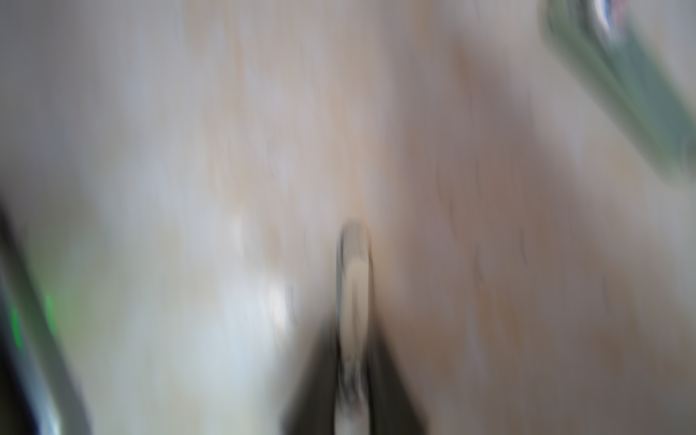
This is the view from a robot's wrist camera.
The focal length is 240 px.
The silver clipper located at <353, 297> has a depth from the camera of 0.092 m.
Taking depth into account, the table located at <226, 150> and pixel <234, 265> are 0.046 m apart.
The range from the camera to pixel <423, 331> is 0.099 m.
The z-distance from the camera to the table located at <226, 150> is 0.104 m.
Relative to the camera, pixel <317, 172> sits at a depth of 0.103 m.
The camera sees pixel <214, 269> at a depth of 0.100 m.
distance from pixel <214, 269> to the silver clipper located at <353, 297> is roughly 0.058 m
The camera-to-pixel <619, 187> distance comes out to 0.104 m.
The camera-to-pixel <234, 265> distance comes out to 0.100 m.
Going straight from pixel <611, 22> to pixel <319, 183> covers 0.132 m.
